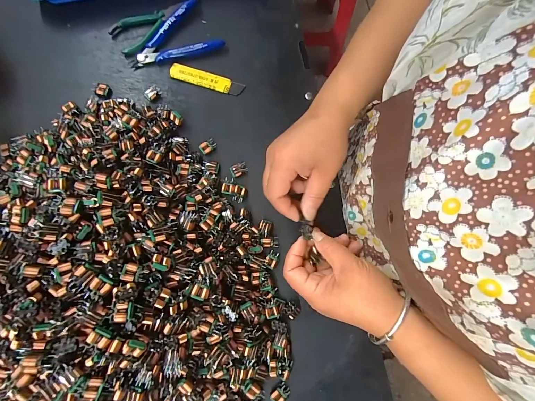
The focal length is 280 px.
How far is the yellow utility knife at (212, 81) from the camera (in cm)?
36.4
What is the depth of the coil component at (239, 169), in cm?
33.8
